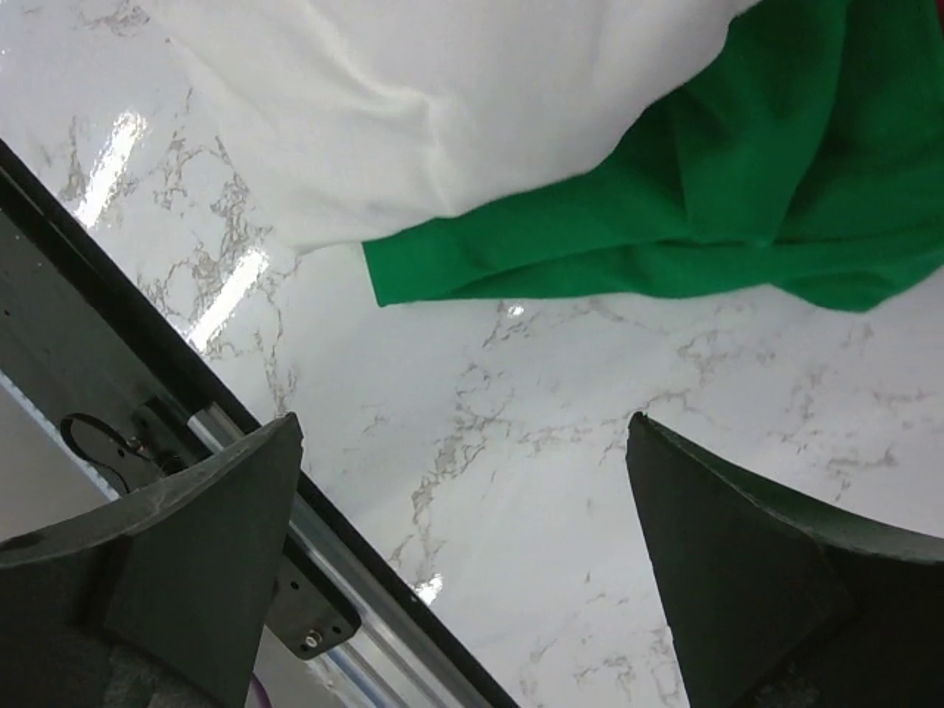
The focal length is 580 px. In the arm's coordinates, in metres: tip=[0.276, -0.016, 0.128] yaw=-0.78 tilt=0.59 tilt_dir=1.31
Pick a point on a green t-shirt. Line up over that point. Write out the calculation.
Green t-shirt: pixel (788, 170)
Spot straight below the gripper: (547, 310)
Offset right in the image ~ 0.080 m
Offset up in the image ~ 0.062 m
Image right, in the arm's axes = (cos(yaw), sin(yaw)) = (cos(-0.78), sin(-0.78)) = (0.711, -0.703)
Image up, in the arm's axes = (-sin(yaw), cos(yaw)) = (0.703, 0.711)
Move = offset right * image right + offset up * image up = 0.080 * (0.711, -0.703) + 0.062 * (0.703, 0.711) = (0.100, -0.012) m
Target = tip + move = (0.276, -0.016) + (0.100, -0.012) = (0.376, -0.028) m
Length of the move = sqrt(0.100**2 + (-0.012)**2) = 0.101 m
Lined up already (within 0.02 m)? 0.101 >= 0.02, so no
